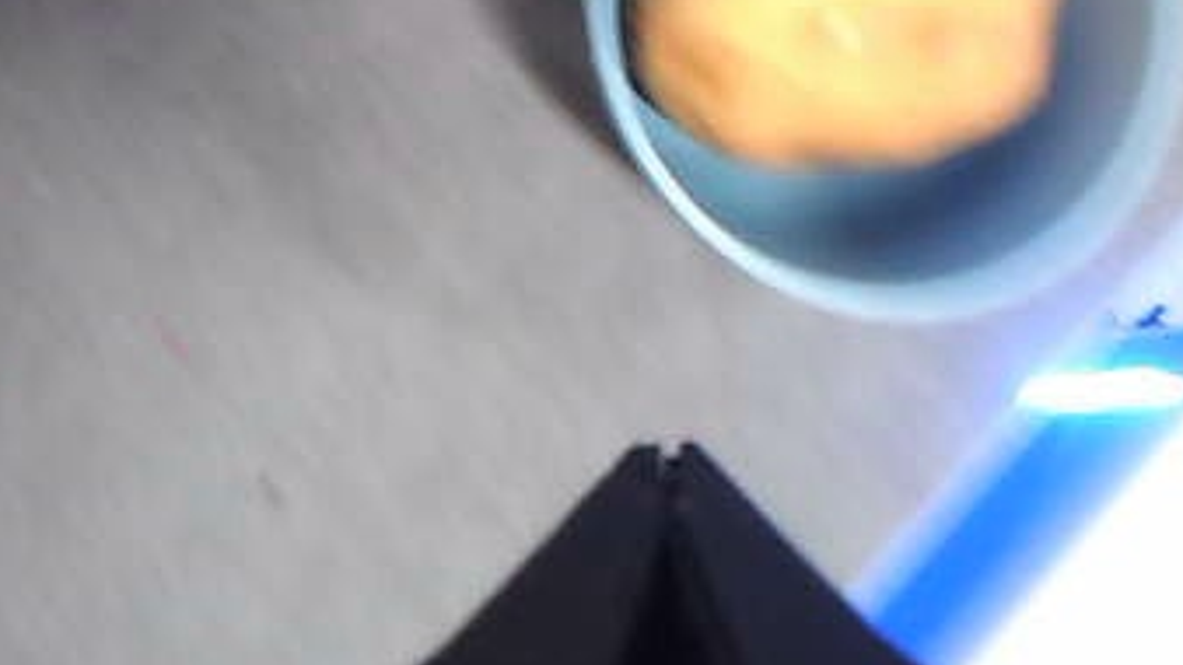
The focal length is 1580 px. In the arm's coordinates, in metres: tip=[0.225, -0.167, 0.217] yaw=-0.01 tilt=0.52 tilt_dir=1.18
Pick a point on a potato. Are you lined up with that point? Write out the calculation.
Potato: at (848, 8)
Spot straight below the gripper: (453, 443)
Gap right in the picture ~ 0.069 m
Gap up in the picture ~ 0.083 m
Picture right, in the arm's axes = (cos(yaw), sin(yaw)) = (cos(-0.01), sin(-0.01)) = (1.000, -0.010)
Picture up, in the arm's axes = (-sin(yaw), cos(yaw)) = (0.010, 1.000)
Move = gap right * picture right + gap up * picture up = 0.069 * (1.000, -0.010) + 0.083 * (0.010, 1.000) = (0.070, 0.082) m
Target = tip + move = (0.225, -0.167) + (0.070, 0.082) = (0.295, -0.085) m
Length of the move = sqrt(0.070**2 + 0.082**2) = 0.108 m
Lined up (within 0.02 m)? 0.108 >= 0.02, so no
